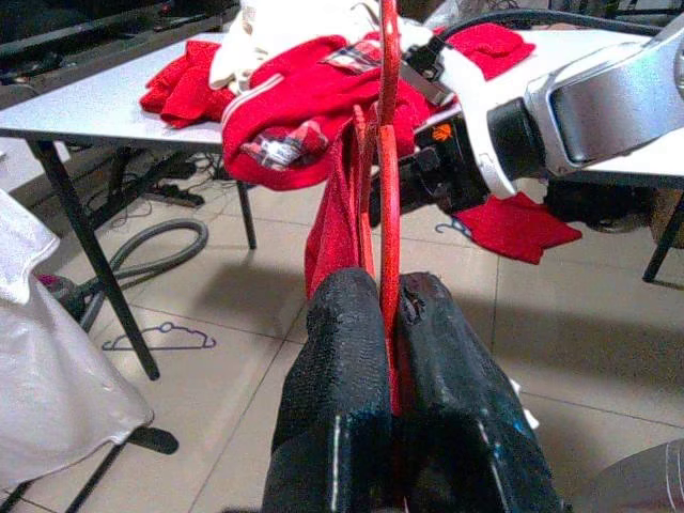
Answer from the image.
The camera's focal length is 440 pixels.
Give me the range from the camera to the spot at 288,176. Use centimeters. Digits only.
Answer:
50.2
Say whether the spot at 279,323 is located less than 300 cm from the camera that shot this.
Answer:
Yep
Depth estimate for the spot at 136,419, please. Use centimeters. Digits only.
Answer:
94.1
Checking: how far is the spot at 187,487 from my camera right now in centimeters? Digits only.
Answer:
88.9
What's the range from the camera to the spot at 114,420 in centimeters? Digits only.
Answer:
91.3
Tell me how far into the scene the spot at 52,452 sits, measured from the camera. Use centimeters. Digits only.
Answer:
88.8
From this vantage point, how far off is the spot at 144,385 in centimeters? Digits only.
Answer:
108.5
